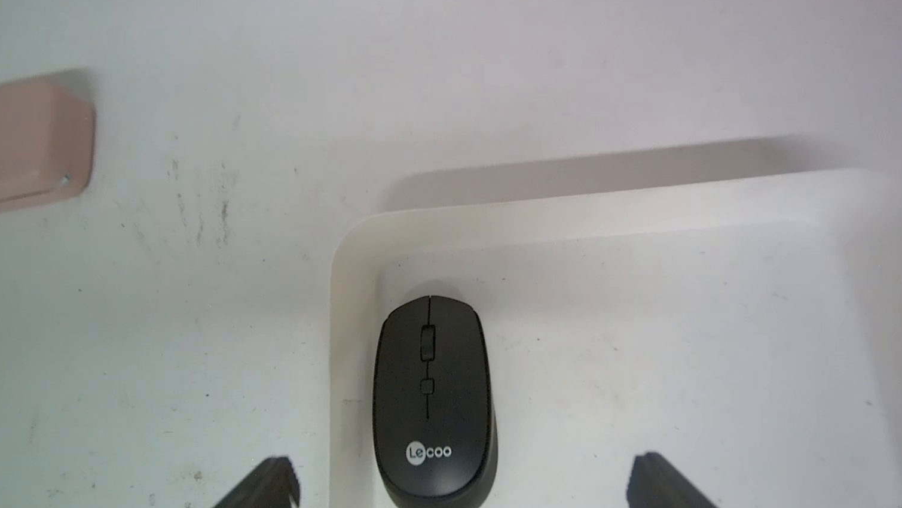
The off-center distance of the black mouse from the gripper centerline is 15 mm left.
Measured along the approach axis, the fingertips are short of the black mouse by 71 mm.
